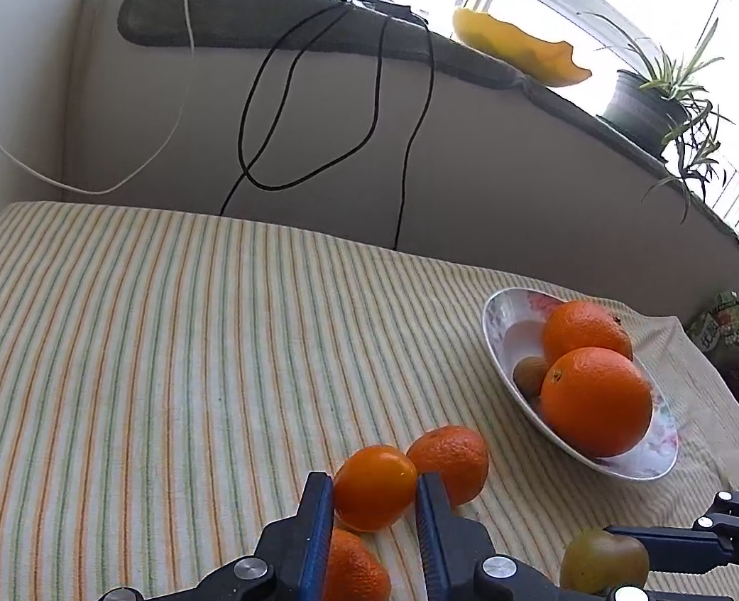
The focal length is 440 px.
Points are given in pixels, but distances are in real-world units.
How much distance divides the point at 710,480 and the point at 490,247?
1.325ft

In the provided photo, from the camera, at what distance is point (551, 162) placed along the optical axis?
0.512 meters

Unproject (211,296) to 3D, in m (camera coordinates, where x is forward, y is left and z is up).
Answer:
(0.247, 0.093, 0.004)

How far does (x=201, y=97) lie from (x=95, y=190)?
6.04 inches

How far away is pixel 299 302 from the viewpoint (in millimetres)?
267

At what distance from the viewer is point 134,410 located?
171mm

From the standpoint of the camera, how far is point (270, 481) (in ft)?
0.555

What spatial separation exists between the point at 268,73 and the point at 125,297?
27.2 centimetres

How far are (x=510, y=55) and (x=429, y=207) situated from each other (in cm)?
22.1

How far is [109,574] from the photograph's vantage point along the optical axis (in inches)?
4.34

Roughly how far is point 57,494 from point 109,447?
0.033 m

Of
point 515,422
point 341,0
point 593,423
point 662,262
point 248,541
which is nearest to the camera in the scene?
point 248,541

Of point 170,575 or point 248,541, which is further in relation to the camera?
point 248,541

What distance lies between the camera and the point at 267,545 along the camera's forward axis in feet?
0.260

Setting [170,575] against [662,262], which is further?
[662,262]

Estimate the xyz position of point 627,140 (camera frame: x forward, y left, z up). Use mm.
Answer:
(512, -358, 243)

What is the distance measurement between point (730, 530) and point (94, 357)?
297 mm

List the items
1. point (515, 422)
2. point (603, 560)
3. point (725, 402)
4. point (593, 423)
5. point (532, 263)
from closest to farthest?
point (603, 560) < point (593, 423) < point (515, 422) < point (725, 402) < point (532, 263)

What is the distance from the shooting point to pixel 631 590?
0.186 ft

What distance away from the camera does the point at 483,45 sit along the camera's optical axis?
47.3cm

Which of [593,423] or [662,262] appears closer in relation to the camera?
[593,423]

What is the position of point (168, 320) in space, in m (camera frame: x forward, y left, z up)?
(0.221, 0.110, -0.008)

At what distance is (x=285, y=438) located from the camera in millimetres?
191
